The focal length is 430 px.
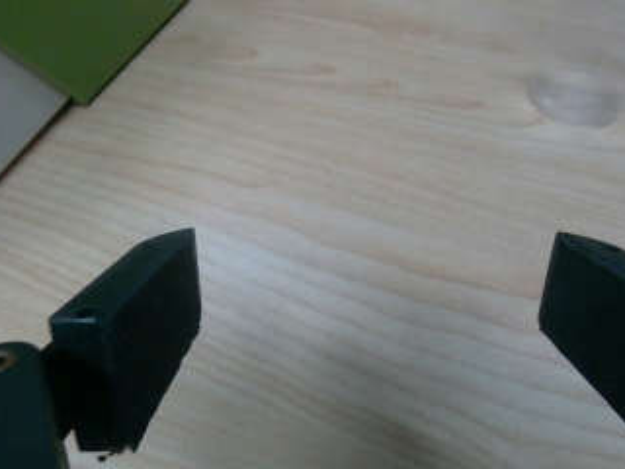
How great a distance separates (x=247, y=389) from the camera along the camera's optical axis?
5.74 inches

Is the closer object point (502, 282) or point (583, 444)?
point (583, 444)

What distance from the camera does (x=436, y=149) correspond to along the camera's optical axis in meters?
0.206

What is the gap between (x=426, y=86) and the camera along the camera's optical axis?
0.235 meters

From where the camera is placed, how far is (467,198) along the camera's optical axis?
0.189 meters

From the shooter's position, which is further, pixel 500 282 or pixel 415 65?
pixel 415 65

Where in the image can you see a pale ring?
(575, 94)

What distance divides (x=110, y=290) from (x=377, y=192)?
0.141 meters

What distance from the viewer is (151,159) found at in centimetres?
20.8

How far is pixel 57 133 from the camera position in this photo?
220 mm

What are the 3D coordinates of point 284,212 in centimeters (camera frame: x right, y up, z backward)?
(-1.2, 1.0, -18.8)

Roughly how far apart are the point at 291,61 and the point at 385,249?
0.138 metres

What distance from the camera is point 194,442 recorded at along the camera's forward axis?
0.450 feet

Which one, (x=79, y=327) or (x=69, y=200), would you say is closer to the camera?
(x=79, y=327)

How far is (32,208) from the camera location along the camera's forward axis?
19.3 cm

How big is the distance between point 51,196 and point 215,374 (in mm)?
118

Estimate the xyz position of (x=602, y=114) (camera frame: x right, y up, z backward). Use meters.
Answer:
(0.146, 0.061, -0.207)

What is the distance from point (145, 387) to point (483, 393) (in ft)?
0.377
